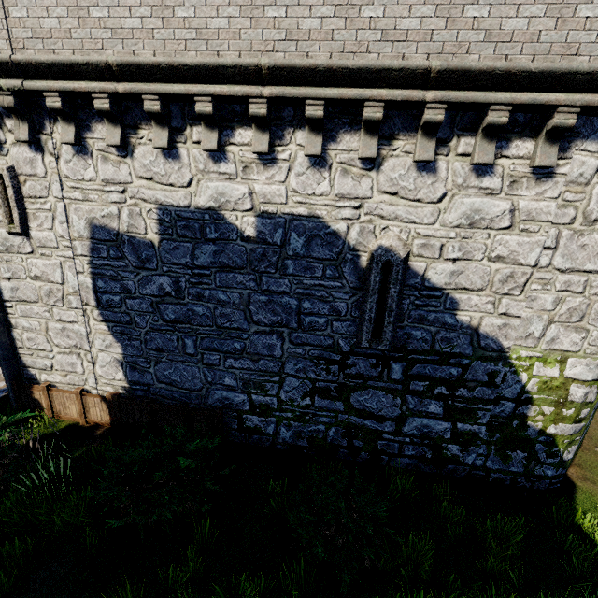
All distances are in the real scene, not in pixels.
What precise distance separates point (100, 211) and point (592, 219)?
9.83 metres

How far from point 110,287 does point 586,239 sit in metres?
10.0

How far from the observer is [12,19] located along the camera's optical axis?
523cm

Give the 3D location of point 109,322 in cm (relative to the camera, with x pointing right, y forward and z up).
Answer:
(-475, 751, -60)

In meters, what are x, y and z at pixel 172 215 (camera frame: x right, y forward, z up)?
(-2.73, 6.45, 1.80)

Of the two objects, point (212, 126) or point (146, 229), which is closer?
point (212, 126)

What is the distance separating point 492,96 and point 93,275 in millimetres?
8730

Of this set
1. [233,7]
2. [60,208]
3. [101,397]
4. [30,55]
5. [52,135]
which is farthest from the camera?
[101,397]

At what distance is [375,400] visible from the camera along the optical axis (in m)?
7.19

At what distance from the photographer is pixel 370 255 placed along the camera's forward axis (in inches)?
240

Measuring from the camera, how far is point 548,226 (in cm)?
556

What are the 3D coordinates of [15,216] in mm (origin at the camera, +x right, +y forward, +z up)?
(-6417, 6766, 1871)

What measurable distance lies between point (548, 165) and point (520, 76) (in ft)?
5.00

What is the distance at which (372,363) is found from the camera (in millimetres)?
6902

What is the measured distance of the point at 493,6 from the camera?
4340mm

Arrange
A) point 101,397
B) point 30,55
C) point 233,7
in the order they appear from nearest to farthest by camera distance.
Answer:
point 233,7
point 30,55
point 101,397

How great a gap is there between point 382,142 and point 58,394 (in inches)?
404

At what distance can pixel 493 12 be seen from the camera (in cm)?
436

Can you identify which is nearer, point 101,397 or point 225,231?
point 225,231

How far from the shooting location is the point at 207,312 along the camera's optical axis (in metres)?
7.05

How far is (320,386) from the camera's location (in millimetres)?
7270

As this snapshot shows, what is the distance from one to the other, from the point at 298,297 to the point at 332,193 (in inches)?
89.5

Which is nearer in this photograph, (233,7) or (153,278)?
(233,7)
